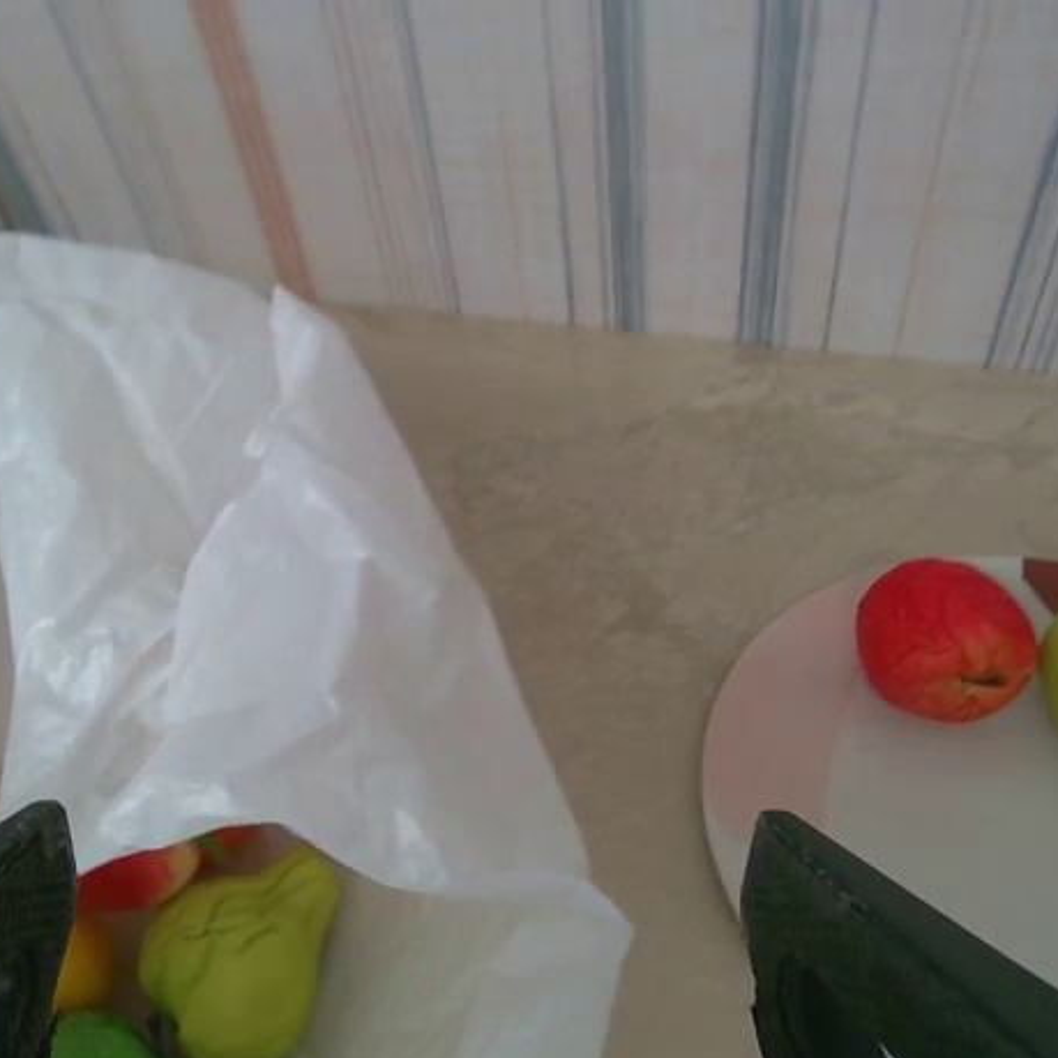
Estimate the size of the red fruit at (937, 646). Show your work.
Real size ≈ 6.2 cm
Edge pixels: (884, 700), (1000, 584)
Size in pixels = √((1000 - 884)² + (700 - 584)²) = 164 px
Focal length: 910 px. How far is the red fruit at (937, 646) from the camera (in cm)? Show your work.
Distance from the camera = focal length × real size / size in pixels = 910 × 6.2 / 164 = 34.4 cm
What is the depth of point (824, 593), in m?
0.425
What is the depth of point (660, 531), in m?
0.481
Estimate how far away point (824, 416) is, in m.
0.513
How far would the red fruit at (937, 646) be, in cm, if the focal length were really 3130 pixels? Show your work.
Distance from the camera = focal length × real size / size in pixels = 3130 × 6.2 / 164 = 118.3 cm
